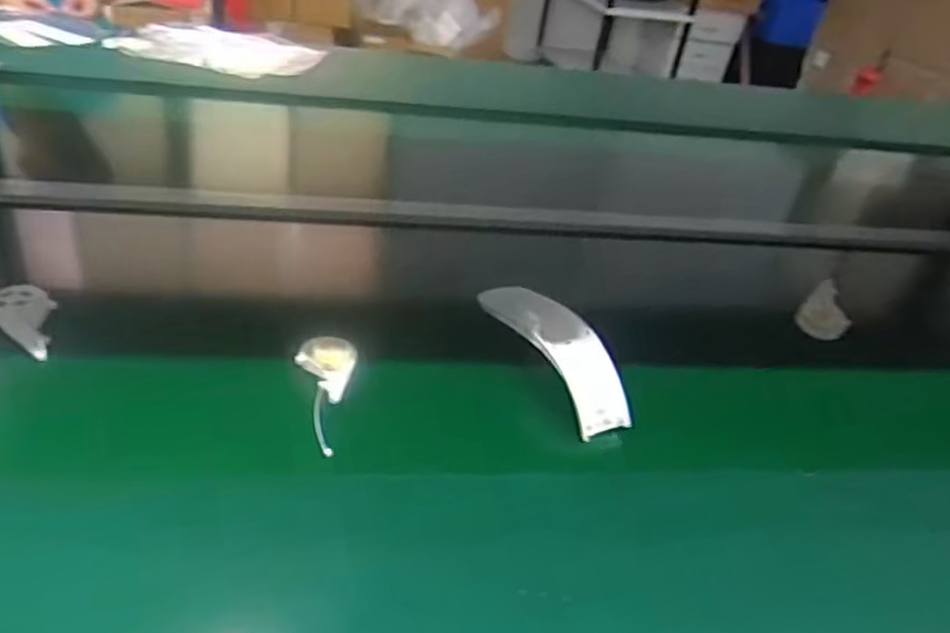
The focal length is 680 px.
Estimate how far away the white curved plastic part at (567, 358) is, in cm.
59.4
